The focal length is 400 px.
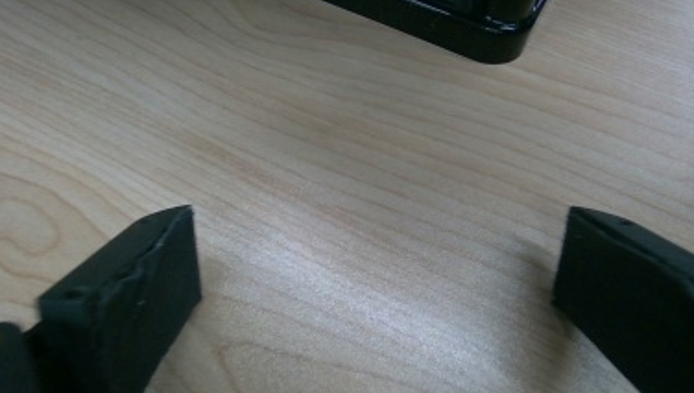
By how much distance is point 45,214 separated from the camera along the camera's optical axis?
11.0cm

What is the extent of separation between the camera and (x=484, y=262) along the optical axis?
0.338 ft

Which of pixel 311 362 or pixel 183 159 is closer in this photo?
pixel 311 362

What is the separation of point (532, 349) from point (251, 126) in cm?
9.7

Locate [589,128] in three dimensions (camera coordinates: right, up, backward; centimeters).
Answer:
(7.4, 2.1, -12.2)

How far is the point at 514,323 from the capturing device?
0.096 m

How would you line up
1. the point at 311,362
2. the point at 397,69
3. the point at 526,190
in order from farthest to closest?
the point at 397,69, the point at 526,190, the point at 311,362

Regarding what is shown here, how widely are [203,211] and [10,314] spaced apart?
0.171ft

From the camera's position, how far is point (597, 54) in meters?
0.137

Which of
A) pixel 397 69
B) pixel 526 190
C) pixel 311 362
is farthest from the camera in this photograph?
pixel 397 69

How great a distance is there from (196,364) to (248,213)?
0.129 ft

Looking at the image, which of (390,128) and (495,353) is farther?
(390,128)

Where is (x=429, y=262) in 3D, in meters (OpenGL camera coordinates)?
(0.021, -0.017, -0.103)

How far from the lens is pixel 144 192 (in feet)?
0.369

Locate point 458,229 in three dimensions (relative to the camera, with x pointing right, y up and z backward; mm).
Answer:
(30, -9, -107)

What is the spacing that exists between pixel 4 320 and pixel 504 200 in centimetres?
13.1

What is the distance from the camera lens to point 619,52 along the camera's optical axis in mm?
137

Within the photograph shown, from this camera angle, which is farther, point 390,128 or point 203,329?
point 390,128

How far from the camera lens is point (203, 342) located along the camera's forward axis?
3.70 inches

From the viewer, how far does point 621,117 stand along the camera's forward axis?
124 mm

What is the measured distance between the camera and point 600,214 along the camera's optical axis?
0.079m

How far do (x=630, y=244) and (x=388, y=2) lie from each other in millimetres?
106

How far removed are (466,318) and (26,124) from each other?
0.141 m
